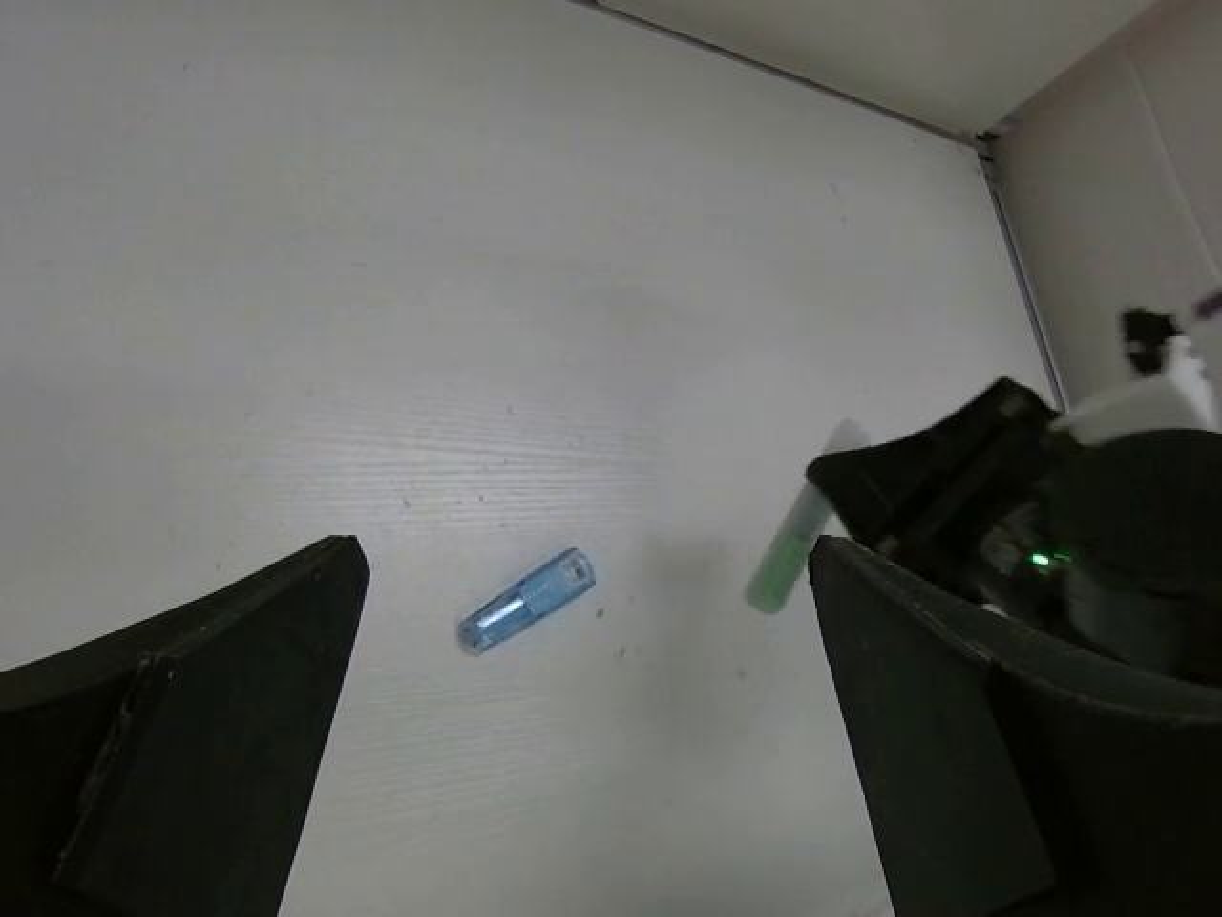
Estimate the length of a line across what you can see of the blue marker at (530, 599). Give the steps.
Actual size: about 8.7 cm
Opposite edges: (462, 646), (589, 561)
Apparent size = sqrt((589 - 462)^2 + (646 - 561)^2) = 153 px
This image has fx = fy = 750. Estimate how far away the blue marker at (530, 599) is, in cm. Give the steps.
Depth = focal length * actual size / apparent size = 750 * 8.7 / 153 = 42.6 cm
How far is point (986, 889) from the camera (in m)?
0.083
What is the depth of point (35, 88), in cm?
38.3
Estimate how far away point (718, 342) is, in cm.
56.4
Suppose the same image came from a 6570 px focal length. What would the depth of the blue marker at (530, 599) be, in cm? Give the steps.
Depth = focal length * actual size / apparent size = 6570 * 8.7 / 153 = 373.6 cm
